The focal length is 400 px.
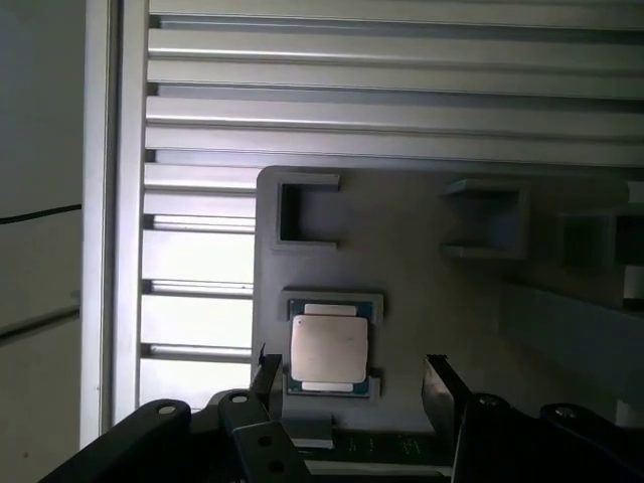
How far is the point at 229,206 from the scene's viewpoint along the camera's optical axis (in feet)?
0.783

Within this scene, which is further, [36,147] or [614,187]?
[36,147]

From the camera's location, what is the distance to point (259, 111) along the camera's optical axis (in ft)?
0.774

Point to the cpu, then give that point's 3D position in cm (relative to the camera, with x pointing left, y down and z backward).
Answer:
[327, 348], at (-0.2, 5.6, -21.9)

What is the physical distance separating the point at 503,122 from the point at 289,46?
0.135 m

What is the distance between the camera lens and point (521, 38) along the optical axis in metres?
0.232

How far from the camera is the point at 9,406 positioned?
1.117 m

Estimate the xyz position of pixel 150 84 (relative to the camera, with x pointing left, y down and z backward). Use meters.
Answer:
(0.104, -0.098, -0.238)

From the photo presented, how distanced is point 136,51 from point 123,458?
233mm

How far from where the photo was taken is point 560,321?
168 millimetres

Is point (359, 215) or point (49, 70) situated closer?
point (359, 215)

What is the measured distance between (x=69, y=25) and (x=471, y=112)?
4.094 ft

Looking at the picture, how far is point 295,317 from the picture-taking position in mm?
219

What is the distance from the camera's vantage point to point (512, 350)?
233mm

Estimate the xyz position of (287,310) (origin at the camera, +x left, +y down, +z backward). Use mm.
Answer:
(20, 36, -224)

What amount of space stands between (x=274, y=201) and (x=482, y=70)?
14.9 centimetres

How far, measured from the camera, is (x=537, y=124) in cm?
23.4
